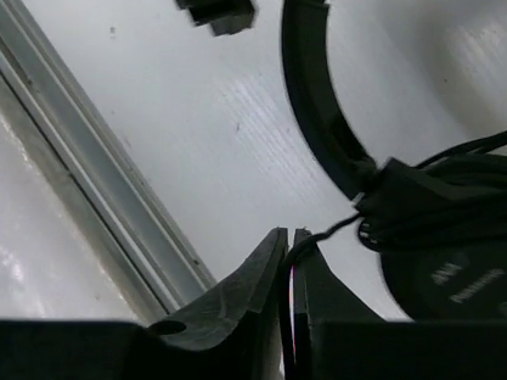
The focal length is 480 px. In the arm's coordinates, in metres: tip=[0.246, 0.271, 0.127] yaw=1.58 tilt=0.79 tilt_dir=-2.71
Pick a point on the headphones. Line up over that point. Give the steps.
Headphones: at (480, 236)
Spot straight below the gripper: (378, 183)
Offset right in the picture ≈ 0.055 m
Offset up in the picture ≈ 0.002 m
Picture right, in the arm's axes = (cos(yaw), sin(yaw)) = (cos(1.58), sin(1.58)) = (-0.009, 1.000)
Picture up, in the arm's axes = (-sin(yaw), cos(yaw)) = (-1.000, -0.009)
Move = offset right * picture right + offset up * picture up = 0.055 * (-0.009, 1.000) + 0.002 * (-1.000, -0.009) = (-0.002, 0.055) m
Goal = tip + move = (0.246, 0.271) + (-0.002, 0.055) = (0.244, 0.326) m
Distance to move = sqrt((-0.002)^2 + 0.055^2) = 0.055 m
Lined up to begin with (within 0.02 m)? 0.055 >= 0.02, so no
